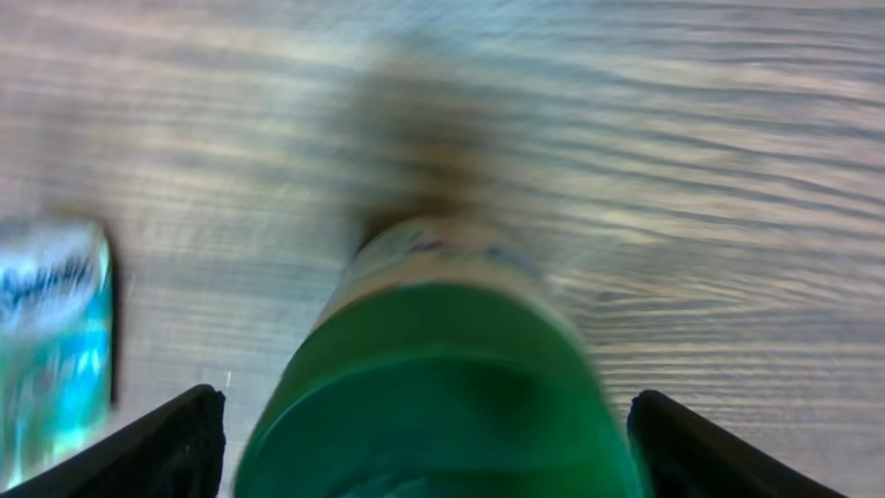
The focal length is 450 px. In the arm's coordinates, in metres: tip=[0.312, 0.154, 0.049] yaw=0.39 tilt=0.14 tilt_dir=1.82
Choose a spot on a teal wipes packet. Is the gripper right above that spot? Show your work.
Teal wipes packet: at (57, 313)
Going straight down, the gripper lands at: (435, 302)
Gap right in the picture ~ -0.106 m
Gap up in the picture ~ 0.007 m (measured parallel to the ground, though from here the point appears below the landing spot)
Picture right, in the arm's axes = (cos(yaw), sin(yaw)) = (cos(0.39), sin(0.39)) = (0.925, 0.380)
Picture up, in the arm's axes = (-sin(yaw), cos(yaw)) = (-0.380, 0.925)
Move = gap right * picture right + gap up * picture up = -0.106 * (0.925, 0.380) + 0.007 * (-0.380, 0.925) = (-0.101, -0.034) m
Target = tip + move = (0.312, 0.154) + (-0.101, -0.034) = (0.211, 0.120) m
Distance to move = sqrt((-0.101)**2 + (-0.034)**2) = 0.107 m
Lined up (within 0.02 m)? 0.107 >= 0.02, so no
